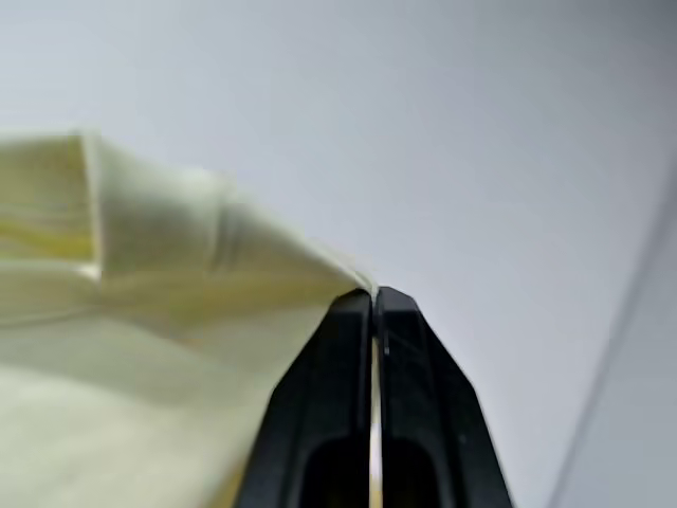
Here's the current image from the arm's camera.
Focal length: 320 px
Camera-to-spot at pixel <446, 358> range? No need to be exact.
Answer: It's roughly 7 cm from the lens.
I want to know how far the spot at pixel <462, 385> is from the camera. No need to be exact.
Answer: 6 cm.
